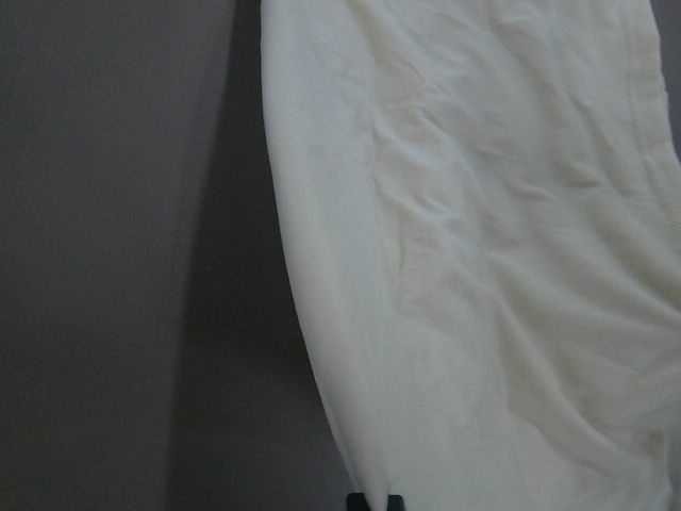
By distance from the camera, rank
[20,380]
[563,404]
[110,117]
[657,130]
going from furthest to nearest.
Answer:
[657,130] > [563,404] > [110,117] > [20,380]

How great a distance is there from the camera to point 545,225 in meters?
0.327

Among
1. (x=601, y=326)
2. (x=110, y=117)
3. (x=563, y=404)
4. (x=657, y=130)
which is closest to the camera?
(x=110, y=117)

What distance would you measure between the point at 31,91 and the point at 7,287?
0.101 meters

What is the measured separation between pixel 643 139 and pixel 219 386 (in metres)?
0.341

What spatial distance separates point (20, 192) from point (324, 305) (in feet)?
0.583

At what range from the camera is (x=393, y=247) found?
0.282 m

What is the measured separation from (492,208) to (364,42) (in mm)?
131

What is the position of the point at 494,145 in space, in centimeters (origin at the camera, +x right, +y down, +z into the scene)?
(10.1, -7.5, 32.6)

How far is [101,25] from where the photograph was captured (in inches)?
10.48

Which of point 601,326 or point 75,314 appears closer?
point 75,314

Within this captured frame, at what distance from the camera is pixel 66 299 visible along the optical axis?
244 mm

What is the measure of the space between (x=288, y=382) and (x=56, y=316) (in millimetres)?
120

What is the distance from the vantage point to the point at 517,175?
12.91 inches

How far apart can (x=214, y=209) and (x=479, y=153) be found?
17.2cm

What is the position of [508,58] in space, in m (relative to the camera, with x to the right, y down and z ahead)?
(0.113, -0.136, 0.335)

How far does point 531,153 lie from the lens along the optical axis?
0.333 metres

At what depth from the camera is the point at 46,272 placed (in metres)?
0.244

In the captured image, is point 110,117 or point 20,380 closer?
point 20,380

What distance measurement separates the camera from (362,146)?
287 millimetres

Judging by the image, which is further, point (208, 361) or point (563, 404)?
point (563, 404)

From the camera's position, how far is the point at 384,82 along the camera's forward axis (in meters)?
0.305

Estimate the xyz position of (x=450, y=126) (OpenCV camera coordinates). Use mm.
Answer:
(70, -85, 316)
